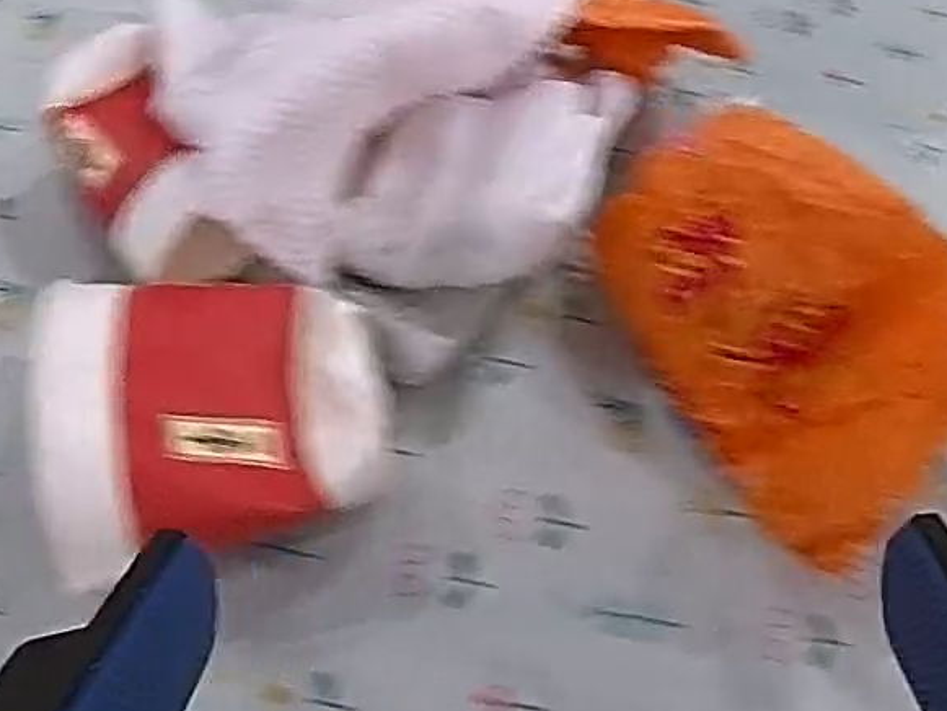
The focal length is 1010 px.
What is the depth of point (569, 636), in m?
0.242
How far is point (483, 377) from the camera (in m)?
0.286
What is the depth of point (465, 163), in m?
0.289
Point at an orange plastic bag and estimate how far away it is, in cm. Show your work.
Position in the image: (796, 304)
Opposite edges: (694, 424), (899, 194)
Size in pixels = √((899 - 694)² + (424 - 194)²) = 308 px
Real size ≈ 8.3 cm
Distance from the camera = focal length × real size / size in pixels = 1010 × 8.3 / 308 = 27.2 cm
